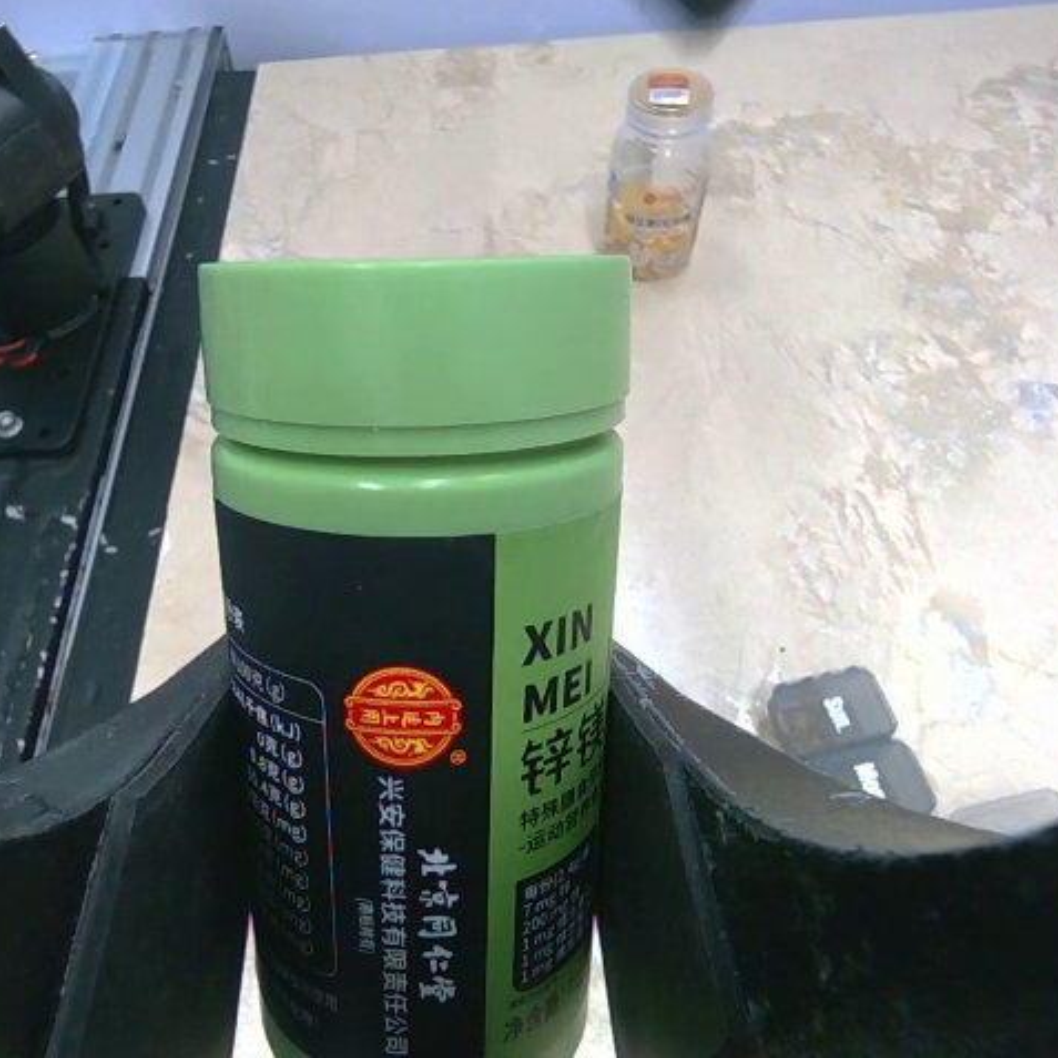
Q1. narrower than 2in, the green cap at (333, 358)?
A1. yes

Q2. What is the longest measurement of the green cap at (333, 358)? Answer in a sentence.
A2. That's around 1.7in.

